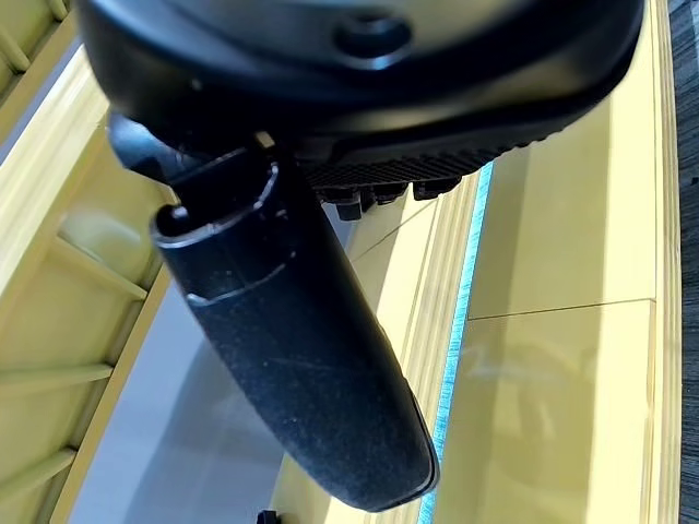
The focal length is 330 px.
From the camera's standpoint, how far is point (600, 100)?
6.3cm

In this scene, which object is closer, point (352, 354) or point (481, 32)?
point (481, 32)

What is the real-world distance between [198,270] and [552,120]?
7.4 cm

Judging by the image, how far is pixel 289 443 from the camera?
0.09 metres

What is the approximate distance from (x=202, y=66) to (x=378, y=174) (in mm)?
40

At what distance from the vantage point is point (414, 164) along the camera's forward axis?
7.2cm

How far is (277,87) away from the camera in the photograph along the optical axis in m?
0.05

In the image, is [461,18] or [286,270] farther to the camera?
[286,270]

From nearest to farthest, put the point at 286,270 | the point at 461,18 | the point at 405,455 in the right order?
the point at 461,18 → the point at 286,270 → the point at 405,455

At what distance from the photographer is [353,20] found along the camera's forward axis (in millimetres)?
48

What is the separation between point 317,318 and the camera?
80mm

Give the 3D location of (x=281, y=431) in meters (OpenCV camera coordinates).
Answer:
(-0.018, 0.043, 0.089)

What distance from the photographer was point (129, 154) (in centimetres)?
6.3

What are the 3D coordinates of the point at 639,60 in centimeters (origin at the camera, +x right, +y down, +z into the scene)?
(63.5, -45.9, 70.9)

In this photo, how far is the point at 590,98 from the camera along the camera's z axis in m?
0.06

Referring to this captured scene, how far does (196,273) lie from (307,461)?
0.06 metres

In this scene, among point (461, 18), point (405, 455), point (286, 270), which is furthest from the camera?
point (405, 455)

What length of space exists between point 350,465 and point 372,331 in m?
0.04

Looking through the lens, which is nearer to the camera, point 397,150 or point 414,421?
point 397,150

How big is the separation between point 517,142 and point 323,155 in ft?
0.12

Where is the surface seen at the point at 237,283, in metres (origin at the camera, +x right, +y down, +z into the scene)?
(-0.023, 0.002, 0.069)

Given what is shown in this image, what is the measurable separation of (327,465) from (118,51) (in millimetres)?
103

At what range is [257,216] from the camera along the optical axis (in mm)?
64
